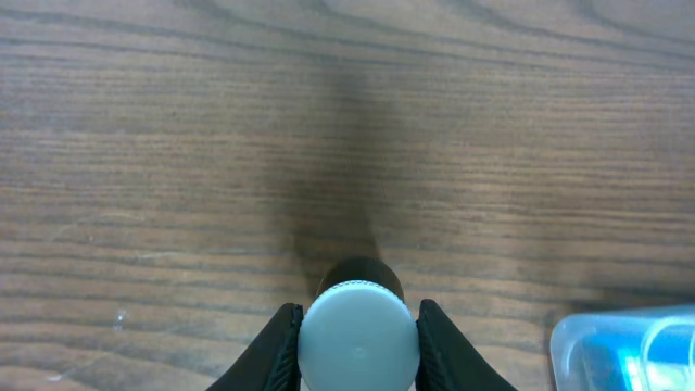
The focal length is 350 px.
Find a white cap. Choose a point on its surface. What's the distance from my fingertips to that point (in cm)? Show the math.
Where the fingertips would meet: at (346, 321), depth ≈ 9.5 cm
White cap: at (358, 354), depth ≈ 8.4 cm
Ahead = object depth - fingertip depth = 8.4 - 9.5 = -1.1 cm
Right of the fingertips ≈ 0.3 cm
Down from the fingertips ≈ 0.4 cm
Distance = √(ahead² + right² + down²) = √((-1.1)² + 0.3² + 0.4²) = 1.2 cm
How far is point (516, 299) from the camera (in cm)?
19.5
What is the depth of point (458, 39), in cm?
23.8
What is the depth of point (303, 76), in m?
0.224
